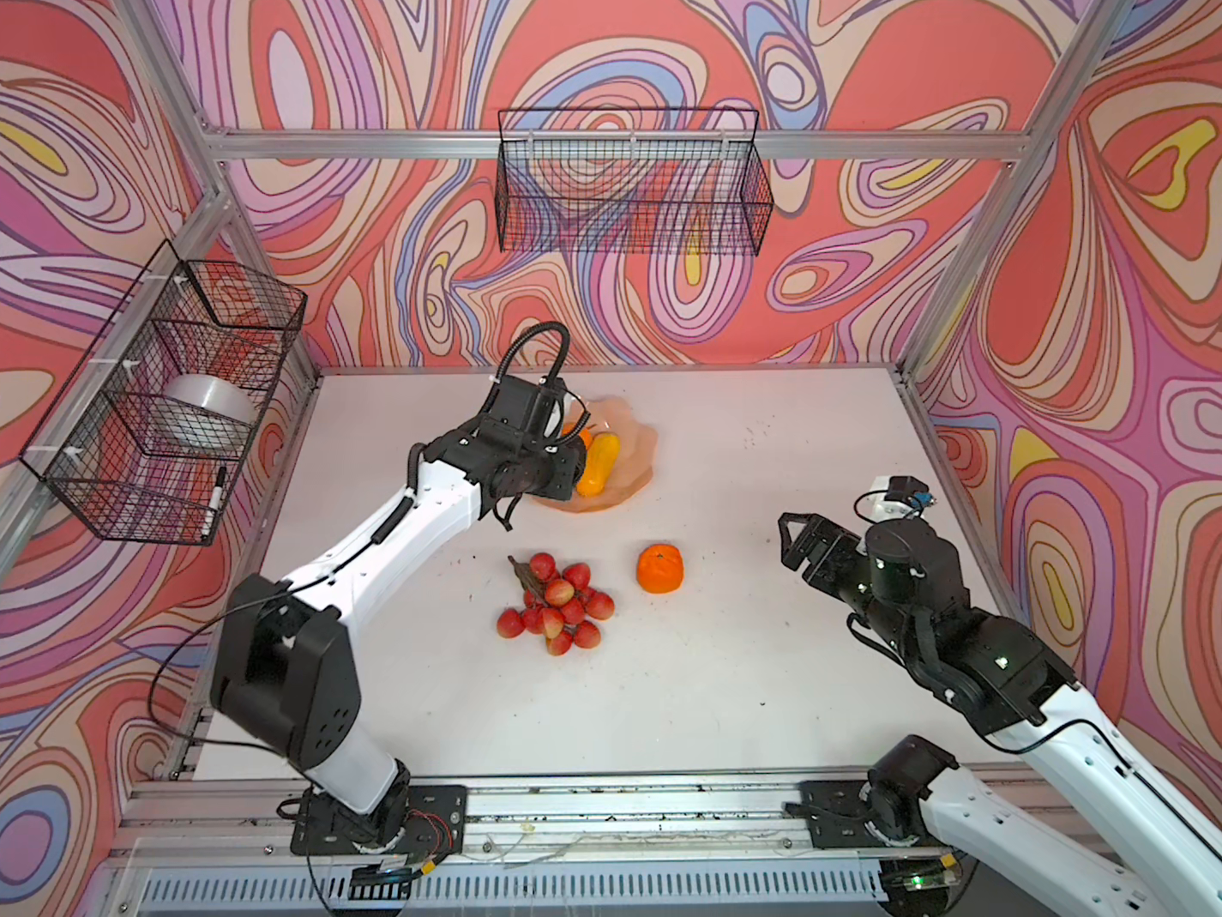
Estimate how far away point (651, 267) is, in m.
1.11
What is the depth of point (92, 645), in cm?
71.6
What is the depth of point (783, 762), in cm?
80.4
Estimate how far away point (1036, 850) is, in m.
0.55
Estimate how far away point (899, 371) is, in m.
1.27
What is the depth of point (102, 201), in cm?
74.3
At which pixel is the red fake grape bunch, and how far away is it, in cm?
(560, 606), 86.4 cm
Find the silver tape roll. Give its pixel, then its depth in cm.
(201, 401), 75.4 cm
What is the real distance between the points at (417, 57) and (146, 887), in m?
1.07
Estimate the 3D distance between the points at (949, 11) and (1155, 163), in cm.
31.3
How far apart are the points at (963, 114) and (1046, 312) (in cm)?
31.5
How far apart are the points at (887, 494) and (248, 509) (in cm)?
97.2
